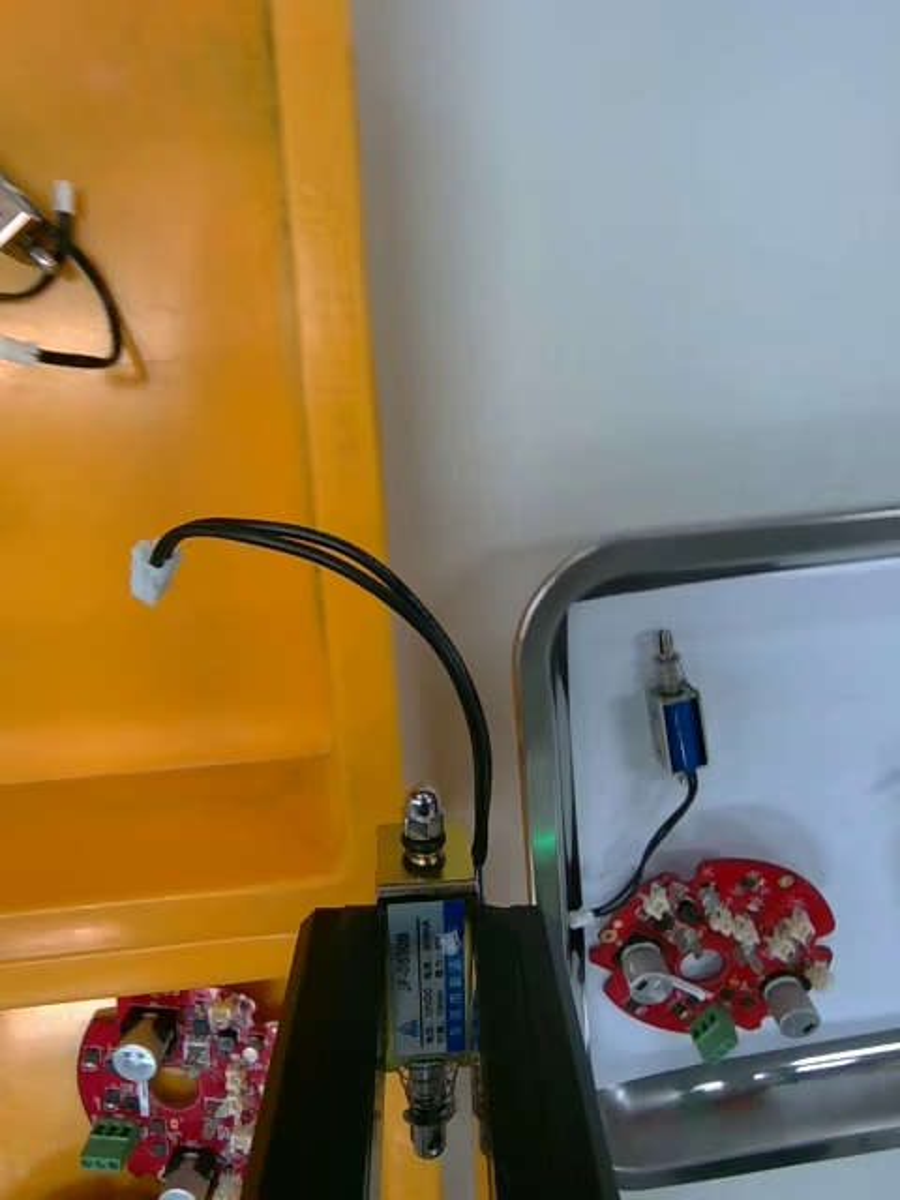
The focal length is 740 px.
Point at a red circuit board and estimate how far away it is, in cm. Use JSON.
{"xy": [773, 902], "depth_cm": 27.5}
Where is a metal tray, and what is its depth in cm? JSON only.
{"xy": [852, 1094], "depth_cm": 29.7}
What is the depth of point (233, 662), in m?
0.25
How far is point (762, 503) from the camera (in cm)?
25.6
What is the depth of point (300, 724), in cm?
25.6
